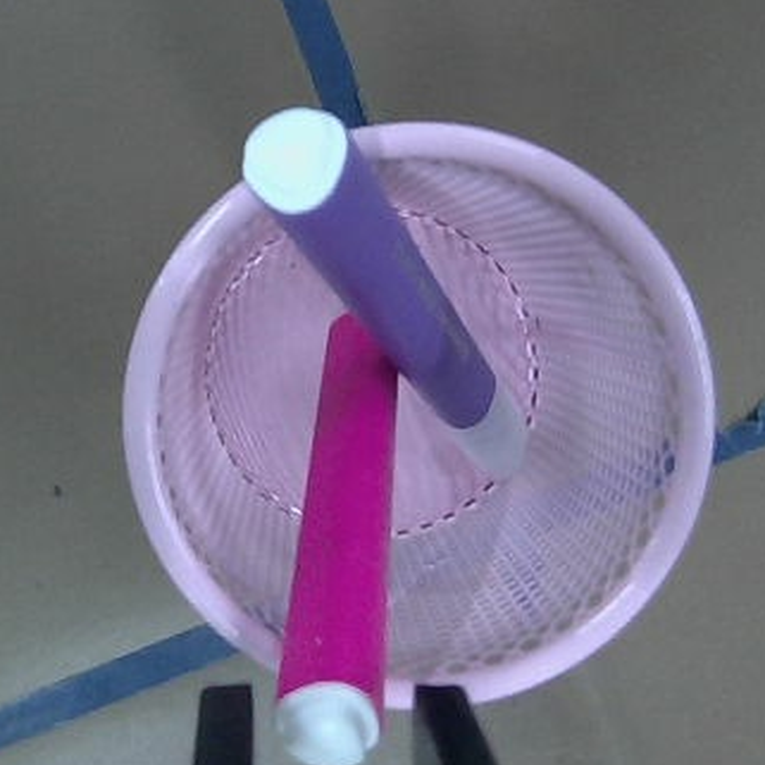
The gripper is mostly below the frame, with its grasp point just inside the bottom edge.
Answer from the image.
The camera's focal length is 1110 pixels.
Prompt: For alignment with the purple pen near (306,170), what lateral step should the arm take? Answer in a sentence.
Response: Compared with the fingertips, the purple pen near (306,170) sits off to the side by 5 mm to the left.

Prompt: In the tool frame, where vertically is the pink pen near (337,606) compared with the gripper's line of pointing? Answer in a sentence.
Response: The gripper's vertical error to the pink pen near (337,606), expressed in its own frame, is 22 mm up.

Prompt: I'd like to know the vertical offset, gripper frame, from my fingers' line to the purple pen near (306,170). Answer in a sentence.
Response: Seen from the wrist camera, the purple pen near (306,170) sits off the gripper axis vertically, at 83 mm up.

